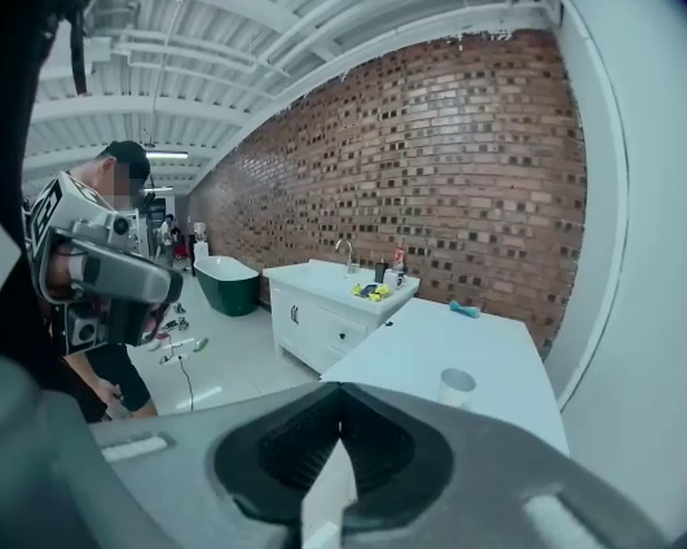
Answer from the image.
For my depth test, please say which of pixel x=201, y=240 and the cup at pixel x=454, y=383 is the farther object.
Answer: pixel x=201, y=240
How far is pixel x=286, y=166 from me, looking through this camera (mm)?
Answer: 1907 mm
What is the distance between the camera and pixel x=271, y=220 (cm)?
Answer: 222.6 cm
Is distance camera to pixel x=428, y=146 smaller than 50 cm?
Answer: no
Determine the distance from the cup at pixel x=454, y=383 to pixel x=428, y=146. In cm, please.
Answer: 120.9 cm
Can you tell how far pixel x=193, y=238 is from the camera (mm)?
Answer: 4232 mm
